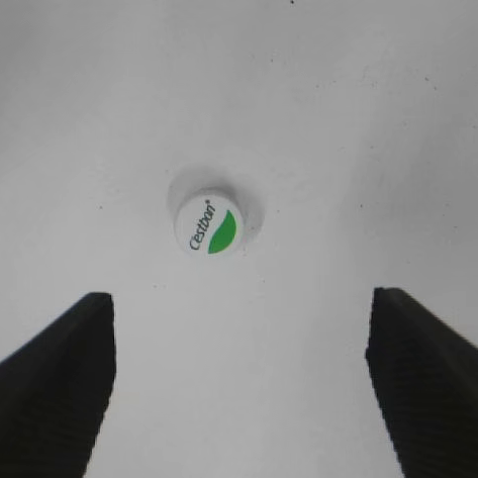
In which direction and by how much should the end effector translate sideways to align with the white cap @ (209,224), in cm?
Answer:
Measured sideways from the fingers, the position of the white cap @ (209,224) is 1.4 cm to the left.
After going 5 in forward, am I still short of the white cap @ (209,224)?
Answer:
Nope.
